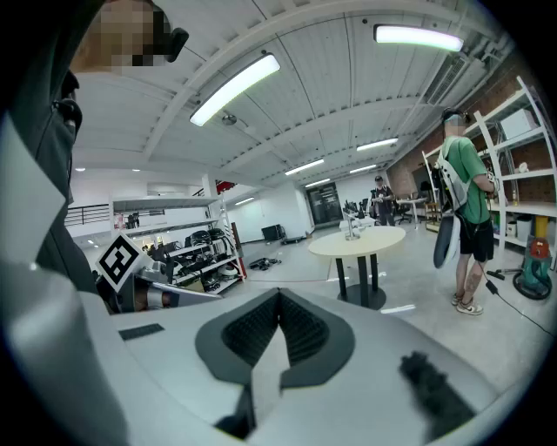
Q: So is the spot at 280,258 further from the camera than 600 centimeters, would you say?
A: no
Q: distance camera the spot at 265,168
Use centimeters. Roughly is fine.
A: Relative to the camera, the spot at 265,168 sits at a depth of 426 centimeters.
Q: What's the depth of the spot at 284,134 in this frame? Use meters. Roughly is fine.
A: The spot at 284,134 sits 2.47 meters from the camera.
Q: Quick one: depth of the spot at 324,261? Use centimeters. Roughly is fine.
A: The spot at 324,261 appears at a camera distance of 285 centimeters.
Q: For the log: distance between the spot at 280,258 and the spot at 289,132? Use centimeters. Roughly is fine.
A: A straight line from the spot at 280,258 to the spot at 289,132 would be 333 centimeters long.
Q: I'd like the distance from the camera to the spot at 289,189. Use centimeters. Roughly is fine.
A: The estimated depth of the spot at 289,189 from the camera is 574 centimeters.
